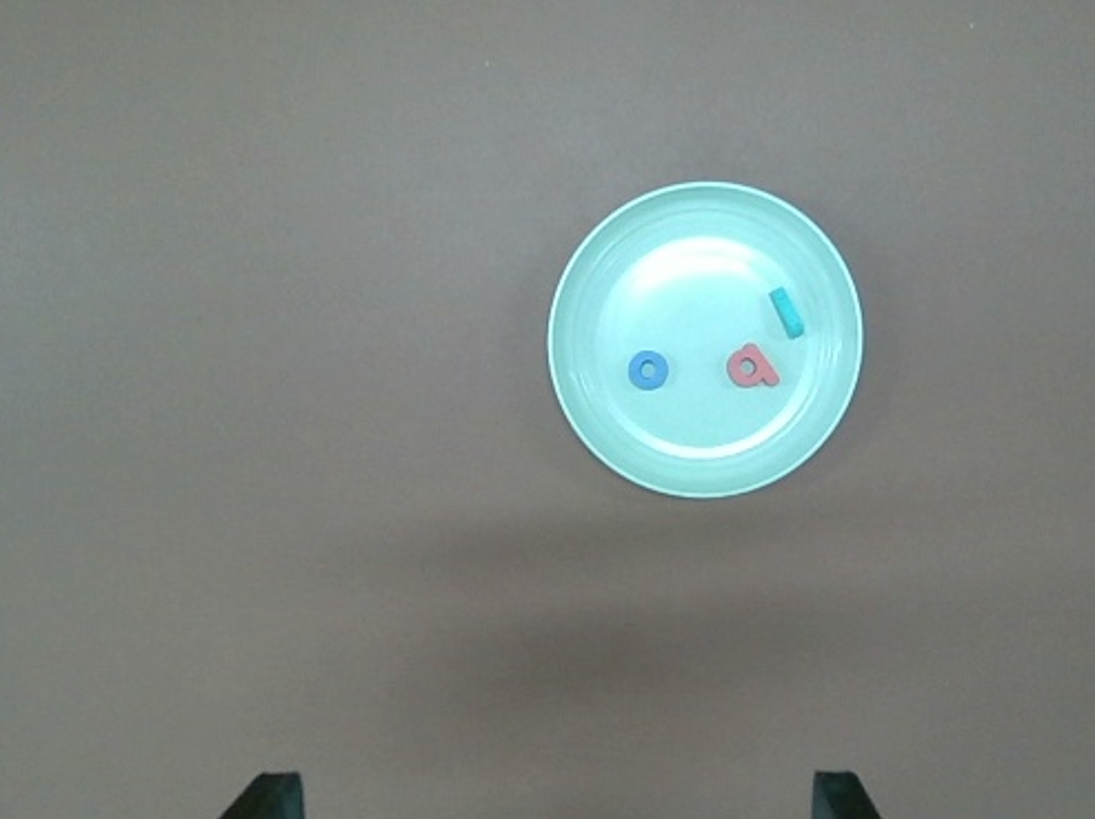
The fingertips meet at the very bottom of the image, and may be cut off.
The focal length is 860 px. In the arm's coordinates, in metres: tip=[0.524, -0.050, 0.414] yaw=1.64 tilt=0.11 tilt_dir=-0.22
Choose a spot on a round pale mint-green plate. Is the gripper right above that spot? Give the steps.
Round pale mint-green plate: at (676, 278)
Going straight down, the gripper lands at: (619, 441)
Gap right in the image ≈ 0.038 m
Gap up in the image ≈ 0.103 m
Image right, in the arm's axes = (cos(yaw), sin(yaw)) = (cos(1.64), sin(1.64)) = (-0.069, 0.998)
Image up, in the arm's axes = (-sin(yaw), cos(yaw)) = (-0.998, -0.069)
Move = gap right * image right + gap up * image up = 0.038 * (-0.069, 0.998) + 0.103 * (-0.998, -0.069) = (-0.105, 0.031) m
New position = tip + move = (0.524, -0.050) + (-0.105, 0.031) = (0.419, -0.019) m
Distance to move = sqrt((-0.105)^2 + 0.031^2) = 0.109 m
Lined up (within 0.02 m)? 0.109 >= 0.02, so no
